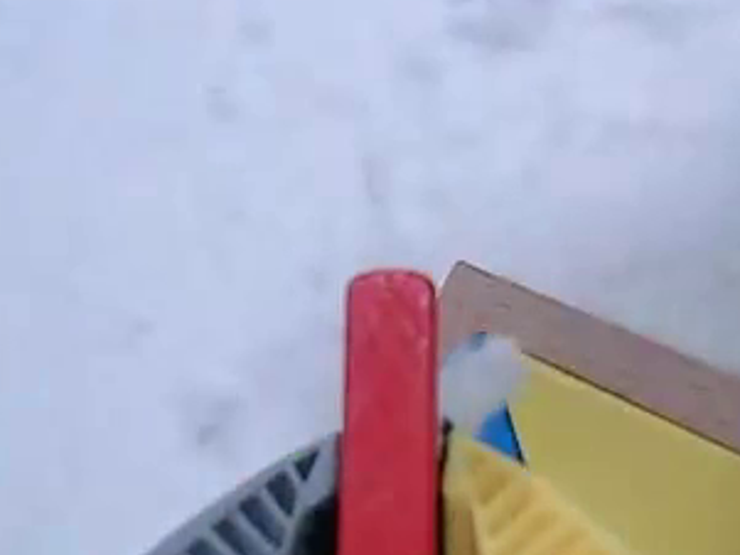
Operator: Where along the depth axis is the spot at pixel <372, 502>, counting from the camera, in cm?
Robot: 11.4 centimeters
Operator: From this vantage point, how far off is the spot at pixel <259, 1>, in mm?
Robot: 248 millimeters
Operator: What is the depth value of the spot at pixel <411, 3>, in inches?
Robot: 8.8 inches
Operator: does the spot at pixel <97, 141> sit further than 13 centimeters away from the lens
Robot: yes
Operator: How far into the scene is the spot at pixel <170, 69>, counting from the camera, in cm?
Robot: 26.1 centimeters
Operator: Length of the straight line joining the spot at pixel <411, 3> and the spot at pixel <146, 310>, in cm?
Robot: 8.8 centimeters
